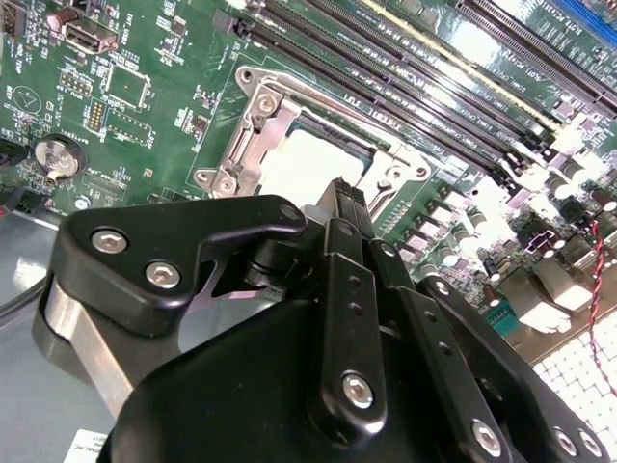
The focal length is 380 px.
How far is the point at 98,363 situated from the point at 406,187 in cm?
16.0

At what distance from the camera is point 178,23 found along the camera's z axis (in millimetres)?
152

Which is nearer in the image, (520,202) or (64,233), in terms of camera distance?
(64,233)

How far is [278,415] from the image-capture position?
0.061 meters

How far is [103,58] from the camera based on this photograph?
0.161m

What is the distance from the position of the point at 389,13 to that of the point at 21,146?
0.182m

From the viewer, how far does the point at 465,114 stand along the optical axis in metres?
0.170

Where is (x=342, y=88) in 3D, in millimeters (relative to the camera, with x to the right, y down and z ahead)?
(15, -61, 164)

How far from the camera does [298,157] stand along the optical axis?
6.97 inches

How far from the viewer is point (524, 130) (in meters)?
0.170

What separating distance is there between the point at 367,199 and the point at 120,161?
0.125 m

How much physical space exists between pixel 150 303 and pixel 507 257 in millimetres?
209

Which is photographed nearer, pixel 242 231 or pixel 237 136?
pixel 242 231

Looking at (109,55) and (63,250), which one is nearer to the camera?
(63,250)

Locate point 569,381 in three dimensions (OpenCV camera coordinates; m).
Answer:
(0.137, 0.080, 0.198)

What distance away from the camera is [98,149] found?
18.6 centimetres

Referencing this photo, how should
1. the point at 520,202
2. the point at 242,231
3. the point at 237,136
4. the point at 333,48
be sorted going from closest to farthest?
the point at 242,231
the point at 333,48
the point at 237,136
the point at 520,202

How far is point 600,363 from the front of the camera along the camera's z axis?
7.38 inches

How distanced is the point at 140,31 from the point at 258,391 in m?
0.154

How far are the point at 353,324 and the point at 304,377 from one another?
0.015m

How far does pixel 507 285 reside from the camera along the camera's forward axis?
225 millimetres

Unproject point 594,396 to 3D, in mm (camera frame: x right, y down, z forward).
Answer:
(140, 82, 185)

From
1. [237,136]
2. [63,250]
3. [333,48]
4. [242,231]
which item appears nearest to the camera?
[63,250]
